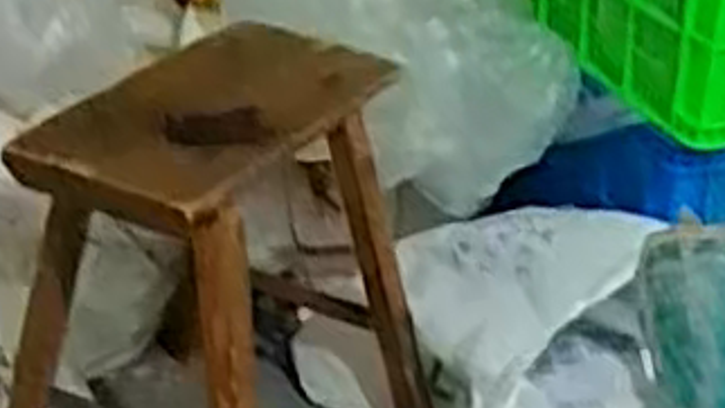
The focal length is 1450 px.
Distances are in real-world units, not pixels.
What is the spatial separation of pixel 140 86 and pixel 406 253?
0.399 meters

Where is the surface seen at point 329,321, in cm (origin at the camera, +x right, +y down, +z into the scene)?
(-3.9, 13.9, 173.1)

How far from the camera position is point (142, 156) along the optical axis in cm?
133.6

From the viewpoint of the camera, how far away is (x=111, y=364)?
170.9 centimetres

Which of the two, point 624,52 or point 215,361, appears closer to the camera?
point 215,361

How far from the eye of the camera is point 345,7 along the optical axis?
1.588 metres

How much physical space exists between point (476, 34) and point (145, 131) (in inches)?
13.91

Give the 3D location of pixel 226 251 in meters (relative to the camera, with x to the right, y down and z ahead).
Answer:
(-0.122, 0.043, 1.320)

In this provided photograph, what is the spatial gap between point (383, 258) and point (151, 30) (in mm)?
408

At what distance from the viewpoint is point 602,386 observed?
1634mm

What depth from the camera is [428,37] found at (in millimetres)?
1540

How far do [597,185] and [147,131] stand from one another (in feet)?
1.772

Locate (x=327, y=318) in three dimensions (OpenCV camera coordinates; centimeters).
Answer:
(-4.1, 13.6, 172.7)

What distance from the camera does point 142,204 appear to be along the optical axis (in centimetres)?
129.8

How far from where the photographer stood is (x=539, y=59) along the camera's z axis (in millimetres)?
1589

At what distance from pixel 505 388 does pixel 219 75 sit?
0.437 m

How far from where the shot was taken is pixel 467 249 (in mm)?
1632

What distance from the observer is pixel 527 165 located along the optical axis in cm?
162.6

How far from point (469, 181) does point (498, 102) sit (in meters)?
0.095

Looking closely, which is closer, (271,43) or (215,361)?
(215,361)

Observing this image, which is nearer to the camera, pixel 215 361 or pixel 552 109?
pixel 215 361
